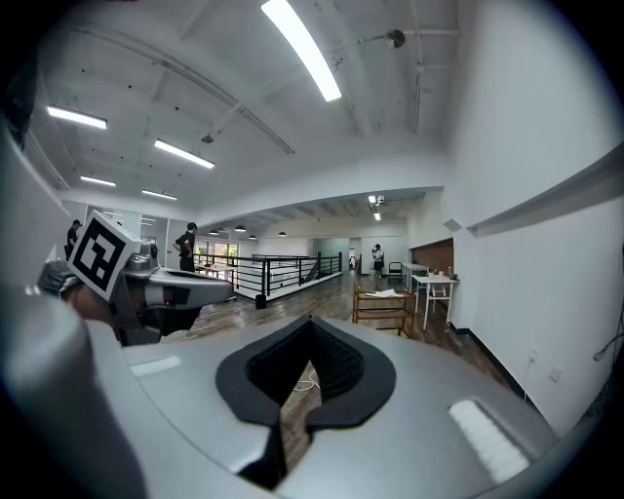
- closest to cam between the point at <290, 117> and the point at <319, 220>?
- The point at <290, 117>.
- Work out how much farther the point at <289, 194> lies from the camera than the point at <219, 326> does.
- Approximately 1.18 m.
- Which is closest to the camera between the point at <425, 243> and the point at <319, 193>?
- The point at <319, 193>.
